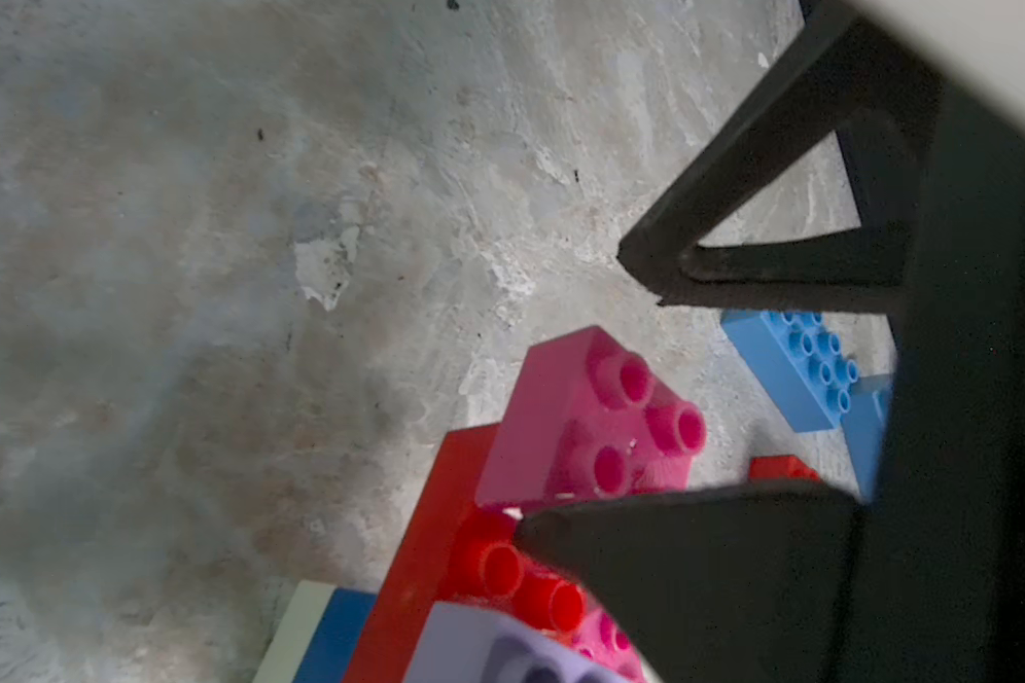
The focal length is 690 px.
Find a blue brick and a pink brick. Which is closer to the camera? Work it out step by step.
Blue brick: pixel (791, 352), depth: about 26.9 cm
Pink brick: pixel (600, 433), depth: about 11.5 cm
Comparison: 11.5 < 26.9
Answer: pink brick
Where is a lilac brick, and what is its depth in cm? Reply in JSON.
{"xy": [490, 678], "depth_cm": 9.6}
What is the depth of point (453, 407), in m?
0.187
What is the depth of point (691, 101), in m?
0.280
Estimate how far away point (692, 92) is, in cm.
28.2
